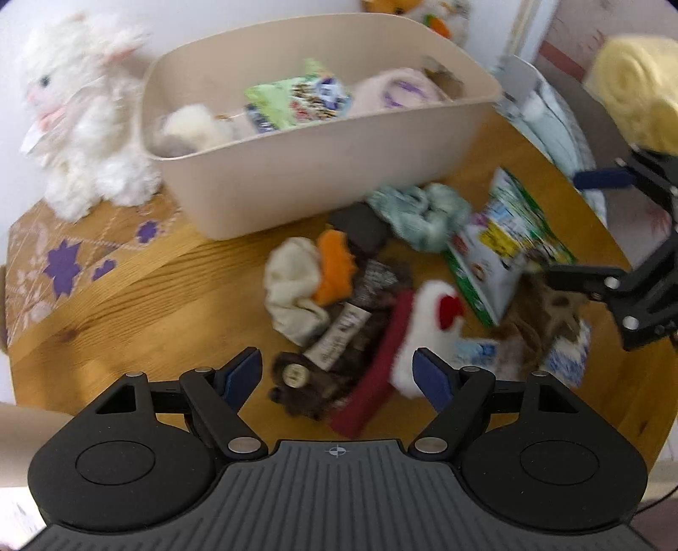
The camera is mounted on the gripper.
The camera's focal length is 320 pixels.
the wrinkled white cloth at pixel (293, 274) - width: 4cm
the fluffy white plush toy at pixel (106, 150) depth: 22cm
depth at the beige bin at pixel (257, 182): 21cm
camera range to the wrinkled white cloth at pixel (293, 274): 21cm
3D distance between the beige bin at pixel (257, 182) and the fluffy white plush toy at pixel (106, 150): 18cm
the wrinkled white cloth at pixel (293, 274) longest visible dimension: 7cm
